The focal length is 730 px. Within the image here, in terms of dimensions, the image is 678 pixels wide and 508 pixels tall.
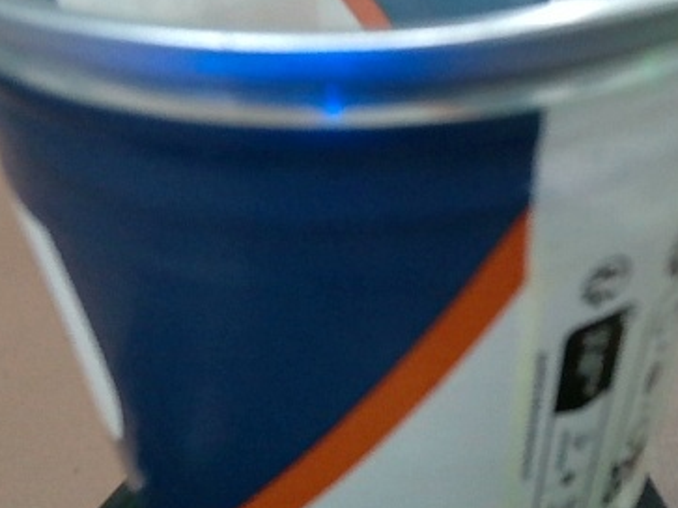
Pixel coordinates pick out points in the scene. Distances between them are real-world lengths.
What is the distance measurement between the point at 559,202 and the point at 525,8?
0.074 m

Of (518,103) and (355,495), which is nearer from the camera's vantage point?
(518,103)

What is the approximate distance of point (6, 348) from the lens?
305 mm

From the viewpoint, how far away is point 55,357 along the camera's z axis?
0.300m

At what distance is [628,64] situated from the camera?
78mm

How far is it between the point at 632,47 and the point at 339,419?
55 millimetres

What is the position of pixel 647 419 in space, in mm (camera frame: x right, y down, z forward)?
(57, 31, 128)

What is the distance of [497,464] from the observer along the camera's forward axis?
0.307 feet

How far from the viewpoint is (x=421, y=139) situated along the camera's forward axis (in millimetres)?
72

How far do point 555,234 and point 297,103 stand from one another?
32 mm

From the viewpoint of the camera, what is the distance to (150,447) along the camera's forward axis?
102 millimetres

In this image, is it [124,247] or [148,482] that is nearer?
[124,247]

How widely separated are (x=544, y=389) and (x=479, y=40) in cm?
4.5

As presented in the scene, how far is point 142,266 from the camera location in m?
0.086

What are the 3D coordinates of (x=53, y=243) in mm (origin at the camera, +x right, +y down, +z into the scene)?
(-35, -1, 94)

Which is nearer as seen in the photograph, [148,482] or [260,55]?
[260,55]

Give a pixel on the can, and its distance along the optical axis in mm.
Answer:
(380, 245), 77 mm

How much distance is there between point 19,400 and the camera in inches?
11.26
